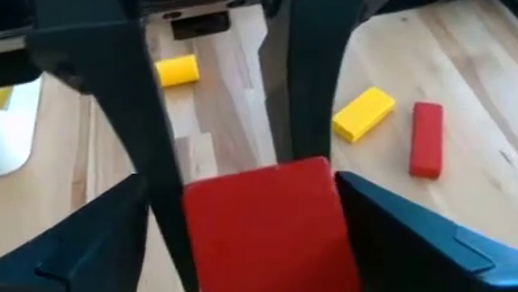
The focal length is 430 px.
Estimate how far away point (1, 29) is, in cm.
10.9
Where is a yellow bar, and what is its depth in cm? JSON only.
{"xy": [368, 109], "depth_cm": 41.6}
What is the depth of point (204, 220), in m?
0.089
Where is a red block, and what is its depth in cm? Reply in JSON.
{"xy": [278, 268], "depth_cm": 8.7}
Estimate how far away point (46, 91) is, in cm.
52.4
